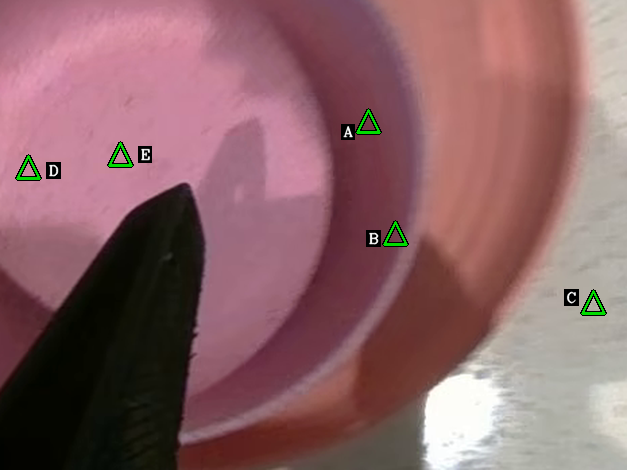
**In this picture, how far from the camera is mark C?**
Mark C sits about 25.3 cm away.

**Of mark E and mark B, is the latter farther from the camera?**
no

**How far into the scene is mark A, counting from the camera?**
About 21.8 cm from the camera.

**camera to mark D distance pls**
23.1 cm, roughly.

